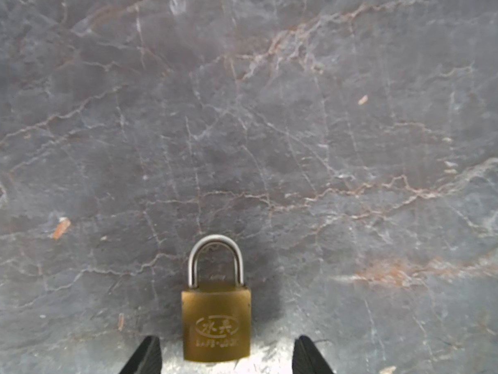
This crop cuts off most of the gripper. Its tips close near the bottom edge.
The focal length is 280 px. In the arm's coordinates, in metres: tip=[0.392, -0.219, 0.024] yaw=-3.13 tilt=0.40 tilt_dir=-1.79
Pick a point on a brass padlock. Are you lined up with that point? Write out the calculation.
Brass padlock: at (216, 322)
Going straight down, the gripper lands at: (220, 350)
Error right in the picture ≈ -0.002 m
Error up in the picture ≈ 0.010 m
Picture right, in the arm's axes = (cos(yaw), sin(yaw)) = (cos(-3.13), sin(-3.13)) = (-1.000, -0.012)
Picture up, in the arm's axes = (-sin(yaw), cos(yaw)) = (0.012, -1.000)
Move = error right × picture right + error up × picture up = -0.002 × (-1.000, -0.012) + 0.010 × (0.012, -1.000) = (0.002, -0.010) m
Target = tip + move = (0.392, -0.219) + (0.002, -0.010) = (0.394, -0.229) m
Length of the move = √(0.002² + (-0.010)²) = 0.010 m
Lined up (within 0.02 m)? 0.010 < 0.02, so yes
